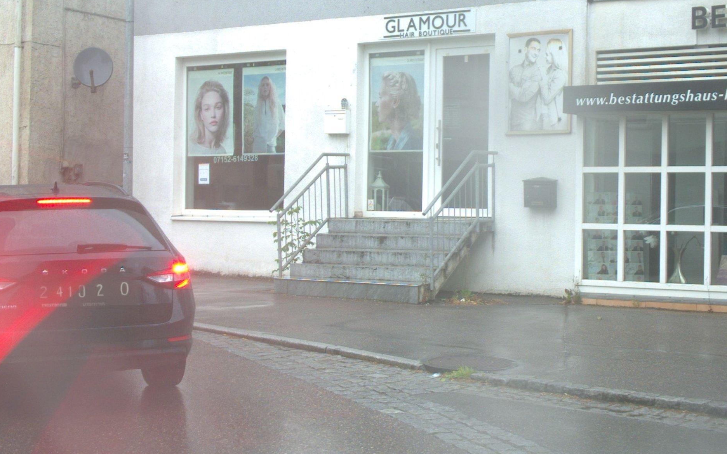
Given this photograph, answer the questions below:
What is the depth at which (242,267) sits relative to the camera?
19281 mm

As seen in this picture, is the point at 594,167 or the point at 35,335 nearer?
the point at 35,335

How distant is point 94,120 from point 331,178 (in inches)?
261

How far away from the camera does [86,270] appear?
845 cm

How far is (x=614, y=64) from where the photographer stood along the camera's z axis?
16.1 m

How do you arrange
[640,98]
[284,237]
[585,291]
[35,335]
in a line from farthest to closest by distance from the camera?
[284,237]
[585,291]
[640,98]
[35,335]

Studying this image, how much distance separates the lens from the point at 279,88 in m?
19.3

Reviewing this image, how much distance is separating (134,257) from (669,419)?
12.3ft

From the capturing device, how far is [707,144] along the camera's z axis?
15.8 meters

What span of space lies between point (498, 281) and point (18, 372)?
941 centimetres

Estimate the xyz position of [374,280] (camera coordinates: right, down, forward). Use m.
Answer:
(0.14, 0.65, 16.24)

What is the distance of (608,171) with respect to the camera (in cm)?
1563

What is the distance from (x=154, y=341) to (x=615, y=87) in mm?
9050

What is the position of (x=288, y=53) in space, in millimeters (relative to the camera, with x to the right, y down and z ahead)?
(-1069, -2471, 19042)

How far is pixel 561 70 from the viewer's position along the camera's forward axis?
643 inches

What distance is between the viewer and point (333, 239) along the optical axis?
56.7ft

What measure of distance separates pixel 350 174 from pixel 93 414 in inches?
397

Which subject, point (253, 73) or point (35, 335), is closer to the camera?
point (35, 335)

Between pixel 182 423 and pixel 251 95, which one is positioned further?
pixel 251 95

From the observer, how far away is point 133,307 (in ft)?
28.0

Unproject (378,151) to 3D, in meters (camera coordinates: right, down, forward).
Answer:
(0.21, -1.04, 18.23)

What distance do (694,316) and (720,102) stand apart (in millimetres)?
2384

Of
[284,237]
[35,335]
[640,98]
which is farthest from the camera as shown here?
[284,237]
